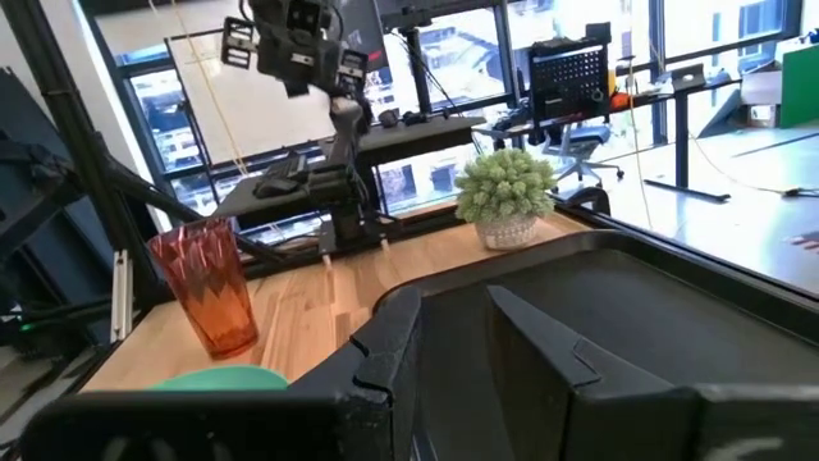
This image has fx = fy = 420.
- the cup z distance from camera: 48.1cm
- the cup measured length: 17.3cm
